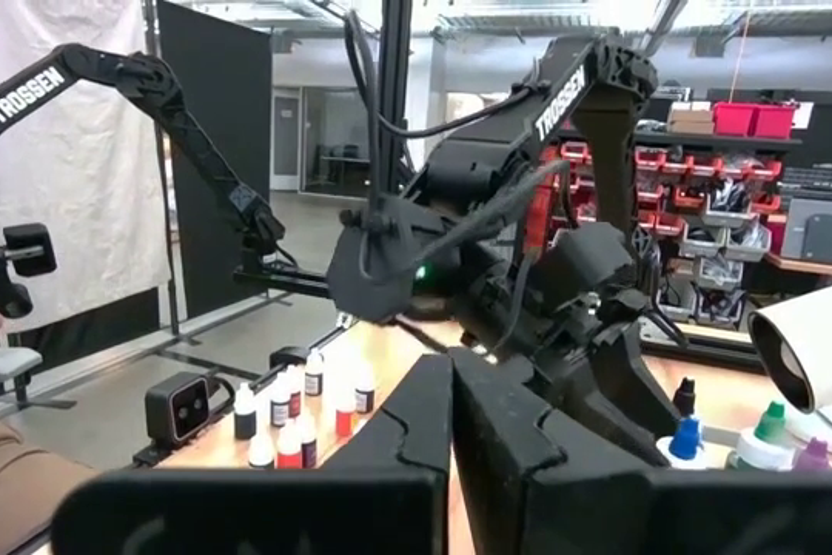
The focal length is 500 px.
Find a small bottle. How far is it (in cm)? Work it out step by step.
Position in the image: (245, 403)
Endpoints: (245, 383), (245, 440)
Size in the image = 440 - 383 = 57 px
Physical size ≈ 5.0 cm
Distance = focal length * physical size / size in the image = 500 * 5.0 / 57 = 43.9 cm
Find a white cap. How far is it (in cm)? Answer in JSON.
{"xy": [262, 449], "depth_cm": 36.9}
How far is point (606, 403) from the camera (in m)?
0.28
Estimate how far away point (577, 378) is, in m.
0.28
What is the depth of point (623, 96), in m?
0.49
